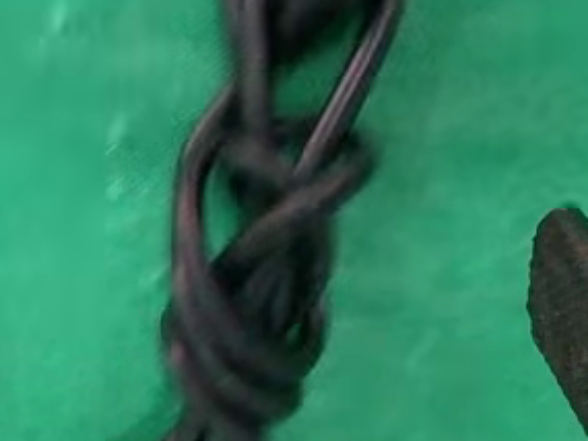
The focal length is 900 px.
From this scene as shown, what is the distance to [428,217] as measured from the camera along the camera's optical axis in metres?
0.214

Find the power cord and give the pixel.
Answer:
[273, 235]

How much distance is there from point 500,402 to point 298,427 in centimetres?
4.9

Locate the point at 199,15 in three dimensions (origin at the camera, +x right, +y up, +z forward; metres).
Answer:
(-0.022, 0.047, 0.203)

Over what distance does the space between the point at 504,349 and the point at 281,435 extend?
0.057 metres

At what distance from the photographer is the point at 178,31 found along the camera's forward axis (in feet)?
0.667

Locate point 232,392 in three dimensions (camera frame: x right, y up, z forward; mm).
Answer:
(-14, -37, 193)

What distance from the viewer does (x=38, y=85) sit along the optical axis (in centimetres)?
20.5

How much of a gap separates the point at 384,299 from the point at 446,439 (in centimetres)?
3.8

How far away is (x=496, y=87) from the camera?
0.683 ft

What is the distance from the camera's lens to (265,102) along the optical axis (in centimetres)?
19.0

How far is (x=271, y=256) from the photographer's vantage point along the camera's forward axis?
190 millimetres

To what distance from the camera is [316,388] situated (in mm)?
222

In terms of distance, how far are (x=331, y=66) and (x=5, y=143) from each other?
0.079 metres

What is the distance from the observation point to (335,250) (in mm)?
201
